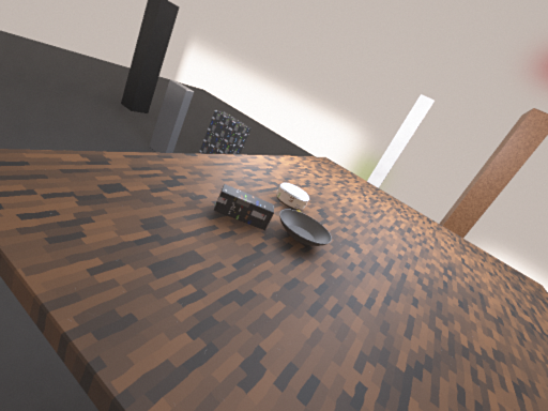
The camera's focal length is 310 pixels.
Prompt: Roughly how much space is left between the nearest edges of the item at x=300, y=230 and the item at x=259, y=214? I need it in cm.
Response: 2.0

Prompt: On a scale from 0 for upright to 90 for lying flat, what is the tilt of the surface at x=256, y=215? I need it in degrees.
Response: 0

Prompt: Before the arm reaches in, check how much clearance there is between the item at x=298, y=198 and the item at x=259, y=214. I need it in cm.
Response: 14.6

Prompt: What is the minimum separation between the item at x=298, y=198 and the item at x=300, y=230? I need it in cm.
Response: 7.9

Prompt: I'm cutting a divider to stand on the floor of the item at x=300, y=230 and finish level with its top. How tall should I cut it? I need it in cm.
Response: 2.4

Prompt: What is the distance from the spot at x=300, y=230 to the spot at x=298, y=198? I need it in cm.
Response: 12.5

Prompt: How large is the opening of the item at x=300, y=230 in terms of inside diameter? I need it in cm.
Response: 11.9

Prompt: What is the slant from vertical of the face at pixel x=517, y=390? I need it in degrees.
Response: 90

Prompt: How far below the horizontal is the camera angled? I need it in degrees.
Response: 21

